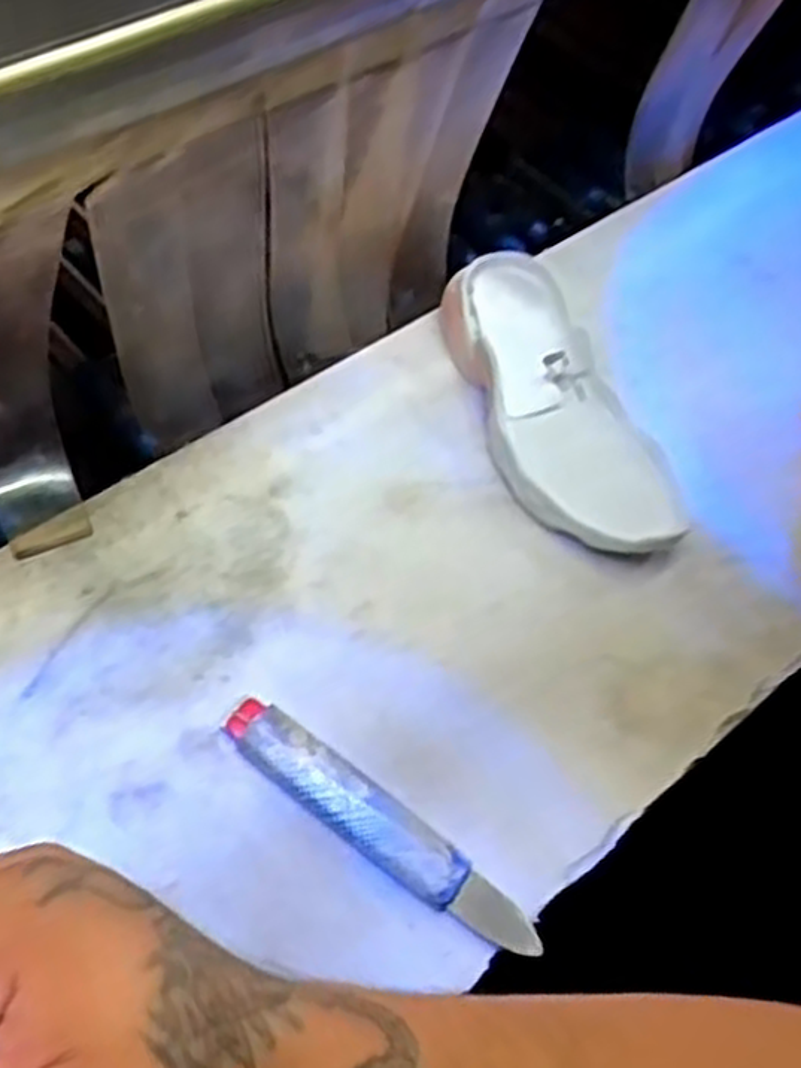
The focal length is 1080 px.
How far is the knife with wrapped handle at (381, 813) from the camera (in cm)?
47.9
